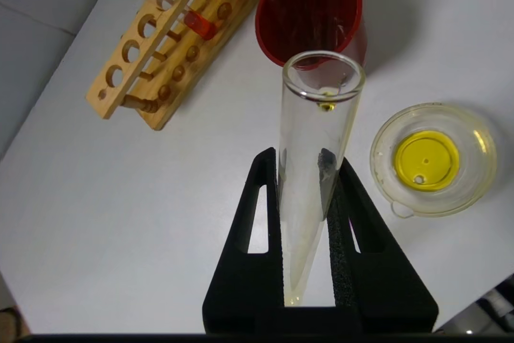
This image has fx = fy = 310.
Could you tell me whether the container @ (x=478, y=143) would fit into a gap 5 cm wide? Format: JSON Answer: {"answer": false}
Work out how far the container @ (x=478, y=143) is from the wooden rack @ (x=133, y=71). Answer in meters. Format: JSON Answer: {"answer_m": 0.31}
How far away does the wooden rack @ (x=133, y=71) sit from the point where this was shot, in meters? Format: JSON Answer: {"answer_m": 0.29}
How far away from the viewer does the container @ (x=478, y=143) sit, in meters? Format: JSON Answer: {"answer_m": 0.25}
